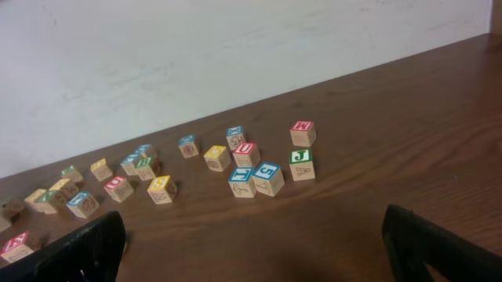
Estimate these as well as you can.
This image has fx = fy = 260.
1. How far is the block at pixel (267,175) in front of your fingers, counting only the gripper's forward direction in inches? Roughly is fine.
8 inches
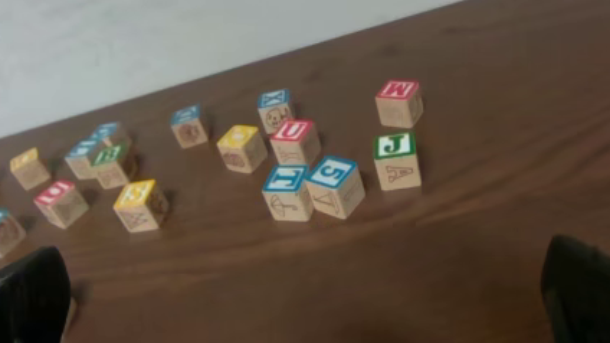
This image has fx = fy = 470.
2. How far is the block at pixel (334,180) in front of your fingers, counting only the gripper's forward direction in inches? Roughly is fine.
8 inches
